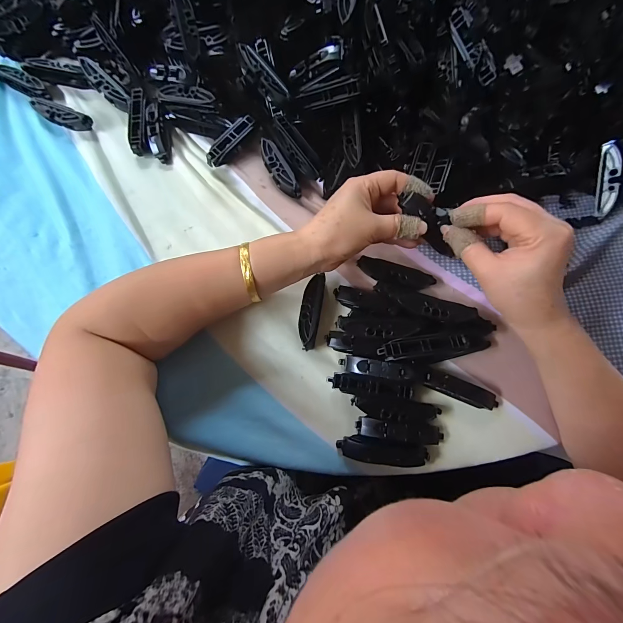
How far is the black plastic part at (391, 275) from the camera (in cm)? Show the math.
Endpoints: (356, 262), (436, 283)
Actual size ≈ 8.4 cm
Apparent size = sqrt((436 - 356)^2 + (283 - 262)^2) = 83 px
Focal length ≈ 310 px
Depth = focal length * actual size / apparent size = 310 * 8.4 / 83 = 31.4 cm
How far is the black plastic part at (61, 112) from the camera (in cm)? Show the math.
Endpoints: (28, 101), (92, 128)
Actual size ≈ 8.0 cm
Apparent size = sqrt((92 - 28)^2 + (128 - 101)^2) = 69 px
Depth = focal length * actual size / apparent size = 310 * 8.0 / 69 = 35.9 cm
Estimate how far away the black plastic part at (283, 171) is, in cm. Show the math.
Endpoints: (261, 137), (297, 198)
Actual size ≈ 7.9 cm
Apparent size = sqrt((297 - 261)^2 + (198 - 137)^2) = 71 px
Depth = focal length * actual size / apparent size = 310 * 7.9 / 71 = 34.5 cm
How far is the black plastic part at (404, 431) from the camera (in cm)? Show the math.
Endpoints: (355, 426), (443, 436)
Actual size ≈ 8.1 cm
Apparent size = sqrt((443 - 355)^2 + (436 - 426)^2) = 89 px
Depth = focal length * actual size / apparent size = 310 * 8.1 / 89 = 28.2 cm
